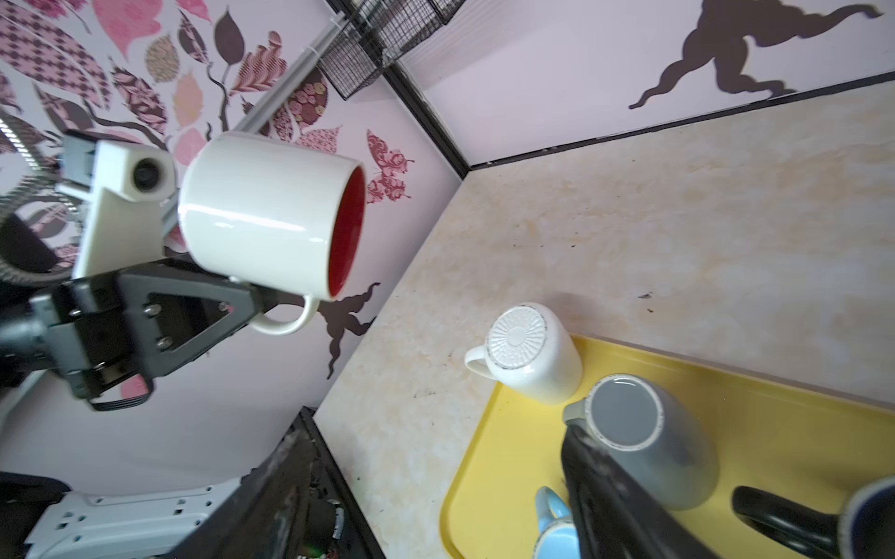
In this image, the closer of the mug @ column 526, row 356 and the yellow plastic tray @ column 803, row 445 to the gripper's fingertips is the mug.
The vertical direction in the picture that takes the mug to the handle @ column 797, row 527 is down.
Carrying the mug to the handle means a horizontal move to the right in the frame.
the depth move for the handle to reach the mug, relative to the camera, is farther
